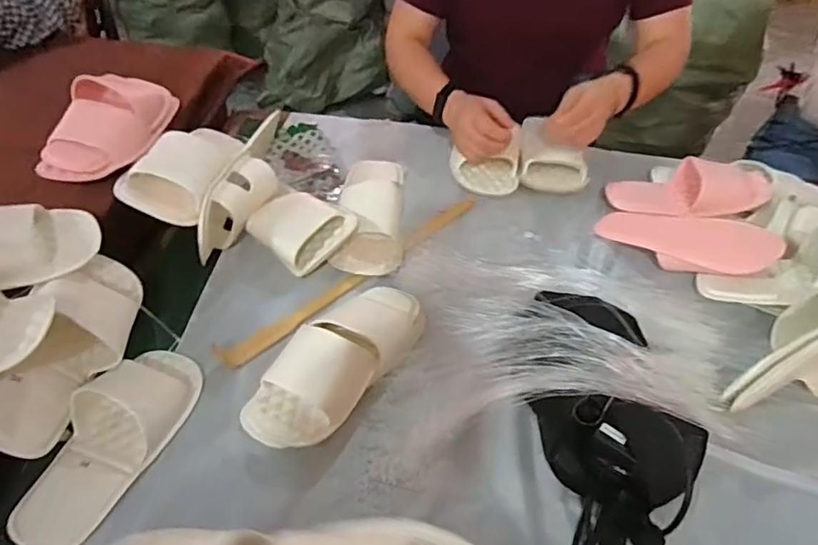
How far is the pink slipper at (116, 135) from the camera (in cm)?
72.6
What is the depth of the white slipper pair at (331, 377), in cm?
60.1
